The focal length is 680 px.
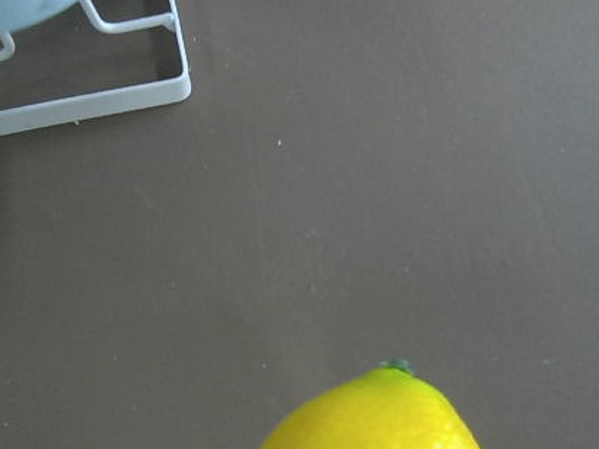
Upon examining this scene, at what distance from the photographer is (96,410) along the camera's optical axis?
0.22 m

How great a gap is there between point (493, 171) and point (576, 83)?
2.08 inches

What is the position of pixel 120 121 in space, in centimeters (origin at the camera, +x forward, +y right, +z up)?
(24.5, -6.5, 3.7)

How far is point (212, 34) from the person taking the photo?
25.8 centimetres

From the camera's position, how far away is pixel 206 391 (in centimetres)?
22.1

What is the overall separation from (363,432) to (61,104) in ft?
0.54

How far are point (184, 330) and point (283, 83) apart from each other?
0.320 feet

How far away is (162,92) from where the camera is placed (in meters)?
0.24

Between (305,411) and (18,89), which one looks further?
(18,89)

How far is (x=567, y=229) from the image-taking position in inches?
9.61

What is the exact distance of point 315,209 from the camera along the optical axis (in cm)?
24.0

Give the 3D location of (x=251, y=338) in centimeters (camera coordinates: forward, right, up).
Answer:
(22.6, -1.6, -3.8)

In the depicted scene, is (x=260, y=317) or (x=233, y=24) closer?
(x=260, y=317)

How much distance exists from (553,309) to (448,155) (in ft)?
0.21

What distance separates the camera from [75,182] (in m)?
0.24

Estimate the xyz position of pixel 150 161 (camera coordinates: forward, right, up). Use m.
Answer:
(0.241, -0.053, 0.023)

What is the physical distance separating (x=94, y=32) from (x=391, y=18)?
115 mm

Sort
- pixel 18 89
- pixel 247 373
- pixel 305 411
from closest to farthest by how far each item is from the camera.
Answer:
pixel 305 411, pixel 247 373, pixel 18 89

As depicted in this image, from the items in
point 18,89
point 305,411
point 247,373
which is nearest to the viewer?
point 305,411

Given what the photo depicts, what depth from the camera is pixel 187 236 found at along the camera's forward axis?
0.769ft

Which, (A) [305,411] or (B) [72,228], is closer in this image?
(A) [305,411]

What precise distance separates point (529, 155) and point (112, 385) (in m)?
0.17

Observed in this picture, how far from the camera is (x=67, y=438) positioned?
0.702 feet
